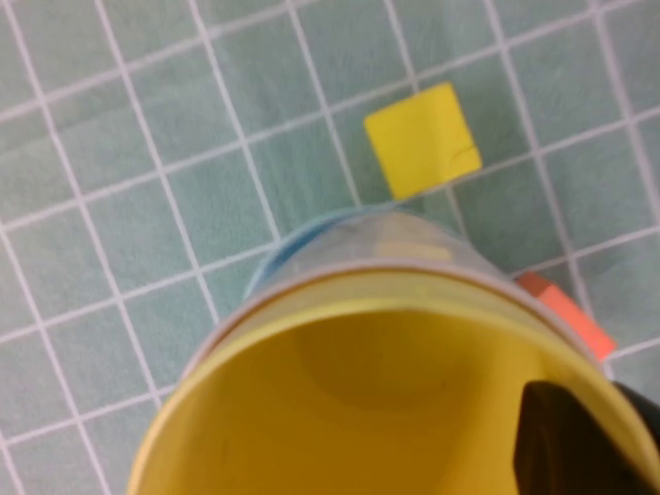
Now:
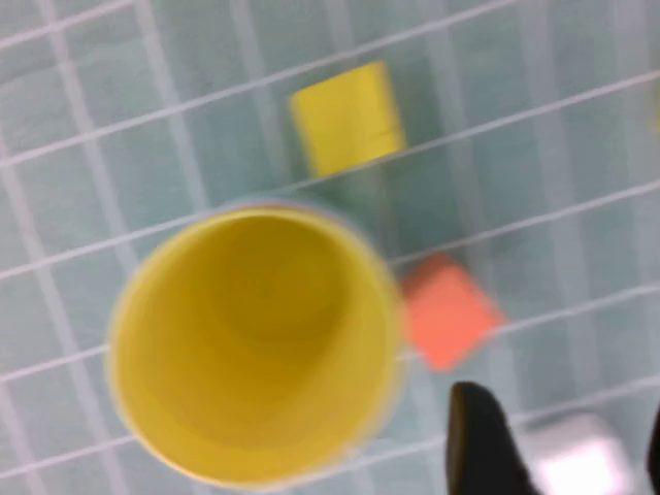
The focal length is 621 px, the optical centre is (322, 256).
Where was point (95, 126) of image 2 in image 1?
[168, 161]
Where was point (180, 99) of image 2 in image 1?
[251, 131]
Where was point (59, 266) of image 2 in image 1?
[138, 303]
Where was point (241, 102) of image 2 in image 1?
[312, 128]
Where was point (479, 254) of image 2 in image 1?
[575, 273]
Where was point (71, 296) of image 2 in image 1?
[151, 332]
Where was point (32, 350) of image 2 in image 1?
[115, 387]
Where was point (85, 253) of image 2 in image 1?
[162, 288]
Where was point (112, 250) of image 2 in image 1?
[189, 284]
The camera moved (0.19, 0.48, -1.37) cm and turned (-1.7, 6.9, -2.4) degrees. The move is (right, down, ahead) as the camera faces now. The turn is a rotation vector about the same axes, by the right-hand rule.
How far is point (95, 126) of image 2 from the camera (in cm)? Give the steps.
Same point in image 1: (168, 161)
Lens distortion: small
Corrected for the turn = (168, 161) rotated by (1.7, -6.9, 2.4) degrees = (89, 130)
Parallax in x = 89 - 95 = -6 px, too small to triangulate
Depth ≈ 30.4 cm
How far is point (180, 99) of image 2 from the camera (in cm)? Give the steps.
Same point in image 1: (251, 131)
Lens distortion: small
Corrected for the turn = (251, 131) rotated by (1.7, -6.9, 2.4) degrees = (179, 104)
Parallax in y = 104 - 99 = 5 px, too small to triangulate
Depth ≈ 30.1 cm
